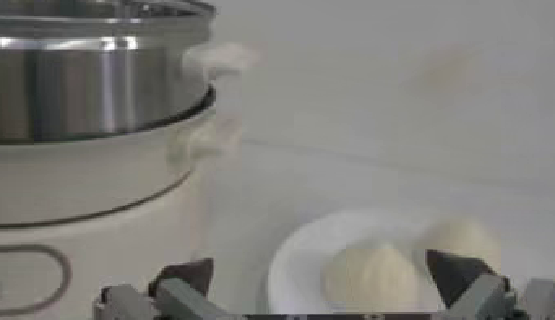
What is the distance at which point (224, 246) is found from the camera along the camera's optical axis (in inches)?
20.61

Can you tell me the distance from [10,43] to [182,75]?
11.1 cm

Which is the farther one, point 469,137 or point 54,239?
point 469,137

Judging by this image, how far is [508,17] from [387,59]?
164 millimetres

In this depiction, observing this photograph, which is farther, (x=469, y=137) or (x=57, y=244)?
(x=469, y=137)

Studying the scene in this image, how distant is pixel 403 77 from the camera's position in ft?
2.365

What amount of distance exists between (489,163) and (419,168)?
0.096m

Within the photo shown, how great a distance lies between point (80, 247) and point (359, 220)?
0.264 metres

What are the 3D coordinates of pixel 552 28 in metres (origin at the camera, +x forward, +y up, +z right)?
(0.668, 0.169, 0.355)

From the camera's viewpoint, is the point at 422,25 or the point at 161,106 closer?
the point at 161,106

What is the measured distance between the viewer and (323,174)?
0.714m

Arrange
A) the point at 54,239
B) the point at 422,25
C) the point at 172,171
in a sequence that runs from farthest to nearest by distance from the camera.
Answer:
1. the point at 422,25
2. the point at 172,171
3. the point at 54,239

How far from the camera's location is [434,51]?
27.71 inches

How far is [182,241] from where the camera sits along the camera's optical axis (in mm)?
424

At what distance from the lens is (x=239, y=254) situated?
51.4 centimetres

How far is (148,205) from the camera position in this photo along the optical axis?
15.14 inches

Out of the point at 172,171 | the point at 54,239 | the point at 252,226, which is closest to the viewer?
the point at 54,239

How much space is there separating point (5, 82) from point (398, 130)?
54.8 centimetres

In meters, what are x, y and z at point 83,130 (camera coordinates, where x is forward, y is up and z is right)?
(0.327, 0.018, -0.117)

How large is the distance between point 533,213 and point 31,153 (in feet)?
1.931

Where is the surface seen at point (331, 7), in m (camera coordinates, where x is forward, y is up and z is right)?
(0.712, 0.206, 0.074)

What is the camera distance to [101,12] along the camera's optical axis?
0.495m

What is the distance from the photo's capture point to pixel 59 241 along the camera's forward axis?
0.349 m
